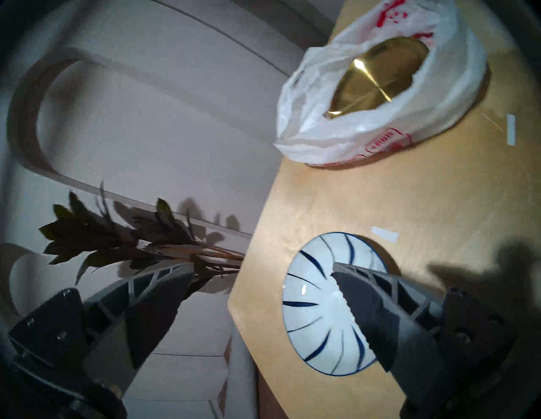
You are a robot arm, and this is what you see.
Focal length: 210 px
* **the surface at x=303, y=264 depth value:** 0.370 m
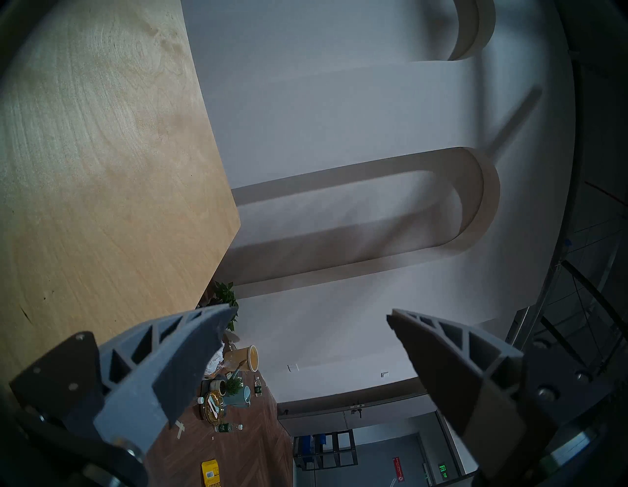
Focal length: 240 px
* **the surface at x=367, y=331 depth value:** 2.051 m
